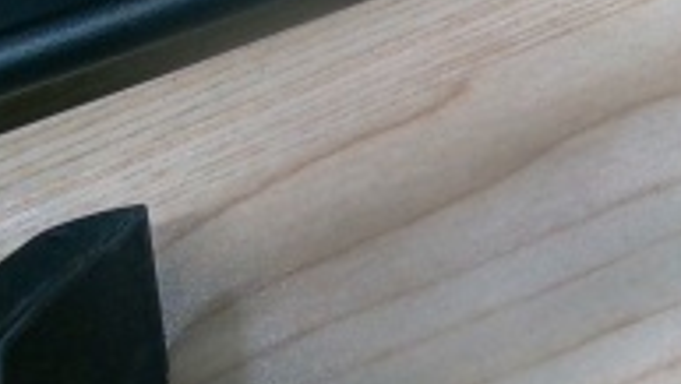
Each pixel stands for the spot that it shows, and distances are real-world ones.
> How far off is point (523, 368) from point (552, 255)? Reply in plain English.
Estimated: 1.1 in.
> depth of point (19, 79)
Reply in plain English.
I'd say 7.3 in.
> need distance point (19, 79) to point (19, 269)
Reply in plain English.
Estimated: 4.0 in.
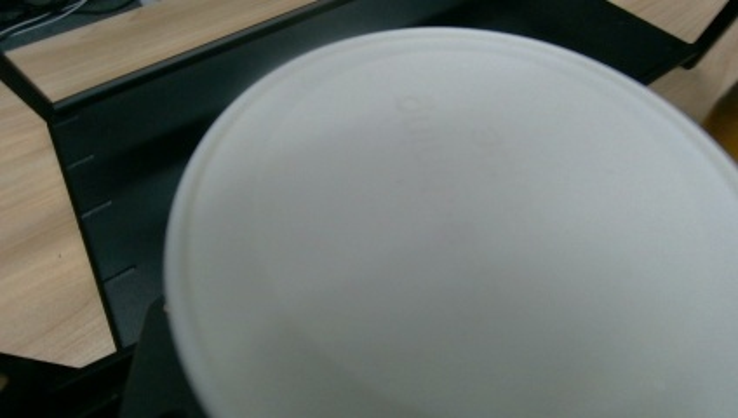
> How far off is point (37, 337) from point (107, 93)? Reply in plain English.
Estimated: 5.9 in.
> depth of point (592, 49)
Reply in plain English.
I'd say 10.4 in.
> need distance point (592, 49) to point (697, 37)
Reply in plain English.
Estimated: 3.8 in.
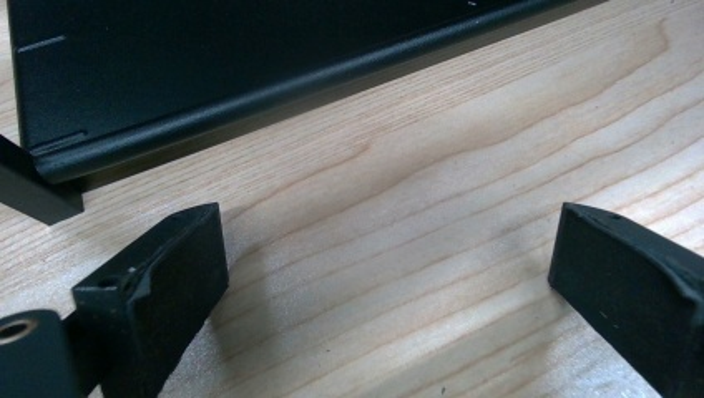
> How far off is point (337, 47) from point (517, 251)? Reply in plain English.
Estimated: 5.4 in.
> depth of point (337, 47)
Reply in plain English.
I'd say 7.6 in.
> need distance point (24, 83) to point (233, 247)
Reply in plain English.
Estimated: 5.7 in.
